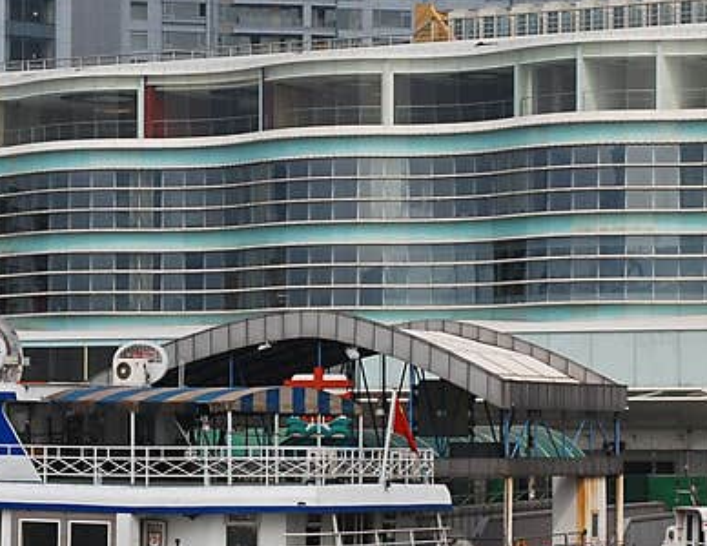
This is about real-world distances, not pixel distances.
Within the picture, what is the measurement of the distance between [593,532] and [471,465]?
6.55 metres

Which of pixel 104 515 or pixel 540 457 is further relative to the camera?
pixel 540 457

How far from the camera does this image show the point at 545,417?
68378mm

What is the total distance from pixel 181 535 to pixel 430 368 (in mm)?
14131

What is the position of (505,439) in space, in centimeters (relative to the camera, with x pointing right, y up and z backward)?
(431, -473, -6427)

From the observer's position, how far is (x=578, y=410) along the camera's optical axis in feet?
220

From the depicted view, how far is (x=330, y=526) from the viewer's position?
173 feet

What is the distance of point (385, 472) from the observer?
53346 mm

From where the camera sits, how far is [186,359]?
7066 cm

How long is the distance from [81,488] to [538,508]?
82.1 feet

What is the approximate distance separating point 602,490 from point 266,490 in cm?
1880

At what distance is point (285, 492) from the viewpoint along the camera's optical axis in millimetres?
52043

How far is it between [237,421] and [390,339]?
559 cm

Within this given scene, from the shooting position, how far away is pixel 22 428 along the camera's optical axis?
186 ft

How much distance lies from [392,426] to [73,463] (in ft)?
25.2

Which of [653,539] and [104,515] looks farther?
[653,539]

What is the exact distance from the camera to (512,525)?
6665cm

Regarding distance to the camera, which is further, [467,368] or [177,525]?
[467,368]

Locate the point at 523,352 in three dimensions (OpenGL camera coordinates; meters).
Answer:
(5.78, -2.69, -76.96)

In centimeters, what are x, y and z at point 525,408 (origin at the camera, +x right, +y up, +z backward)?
(490, -386, -6454)

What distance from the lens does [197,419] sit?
58228mm
